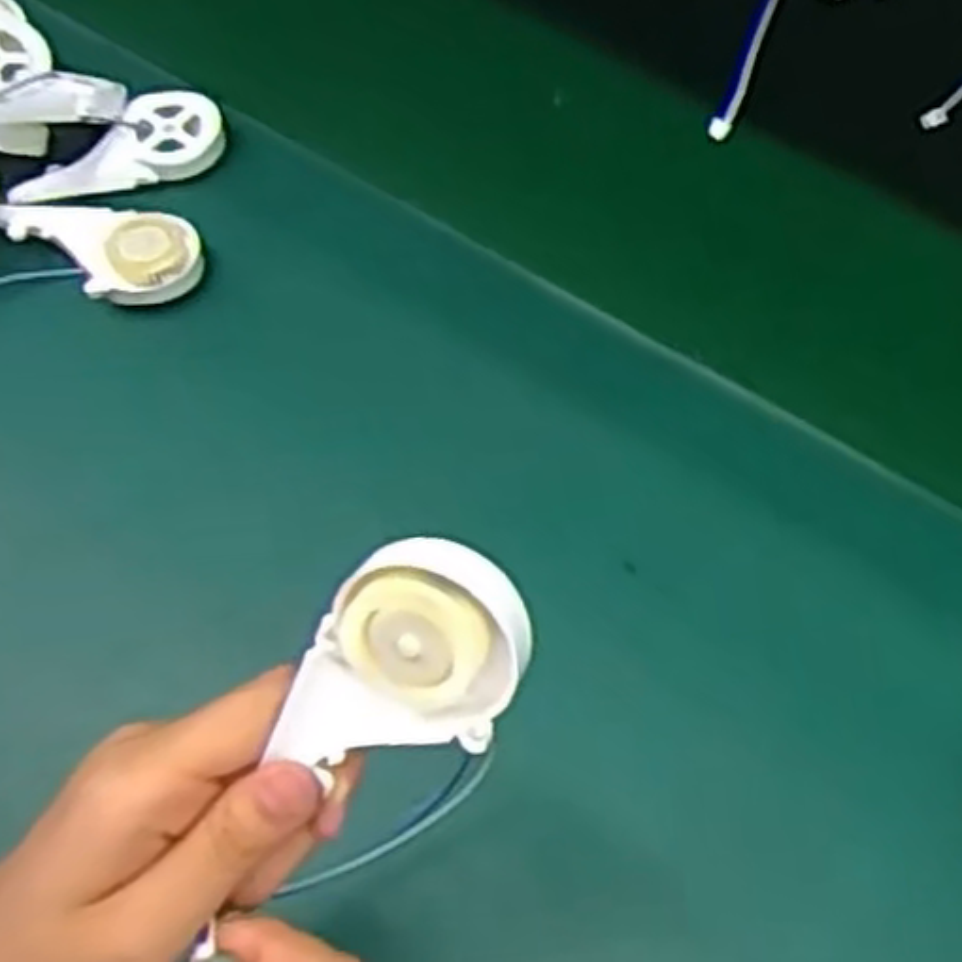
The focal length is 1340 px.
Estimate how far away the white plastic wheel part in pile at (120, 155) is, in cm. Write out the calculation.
Edges: (6, 194), (225, 150)
Physical size ≈ 10.1 cm
Apparent size = √((225 − 6)² + (194 − 150)²) = 223 px
Distance from the camera = focal length × physical size ÷ apparent size = 1340 × 10.1 ÷ 223 = 60.7 cm
